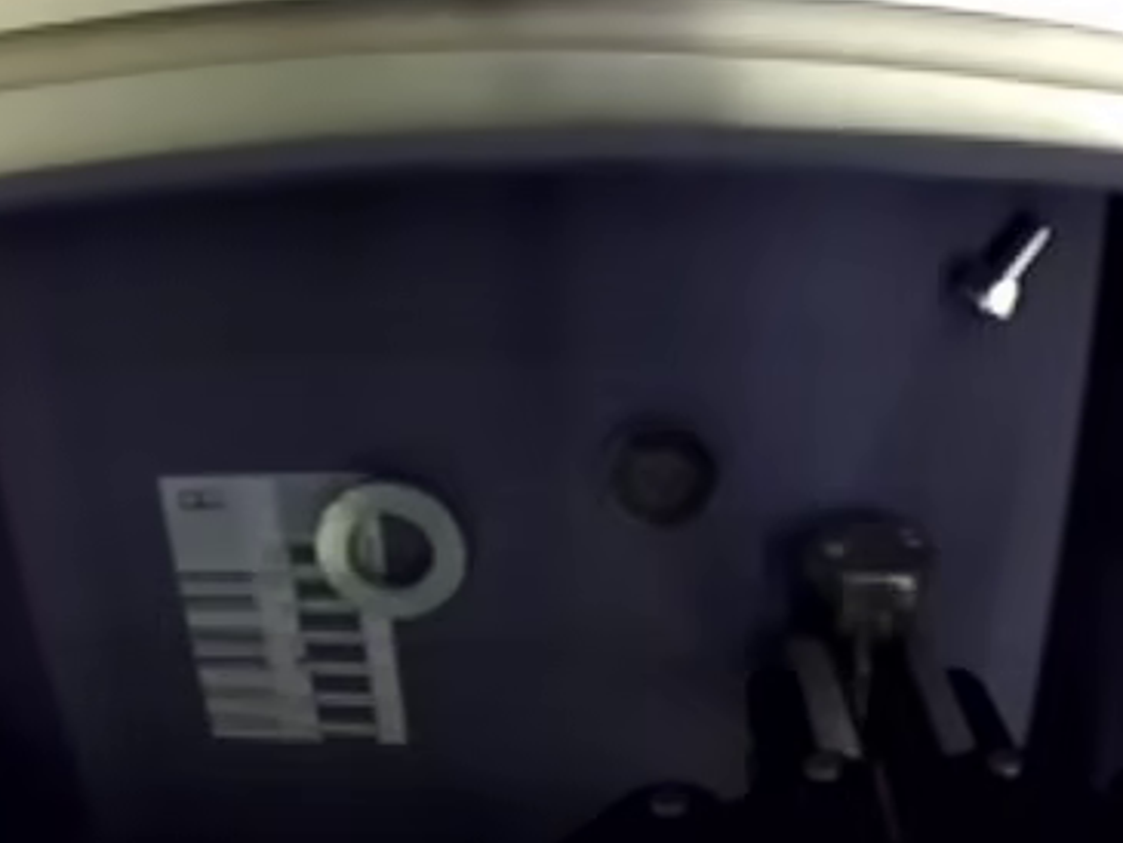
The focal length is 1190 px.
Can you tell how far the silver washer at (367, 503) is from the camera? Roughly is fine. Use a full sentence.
In camera coordinates, the silver washer at (367, 503) has a depth of 0.17 m.
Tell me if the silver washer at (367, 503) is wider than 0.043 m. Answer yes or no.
no
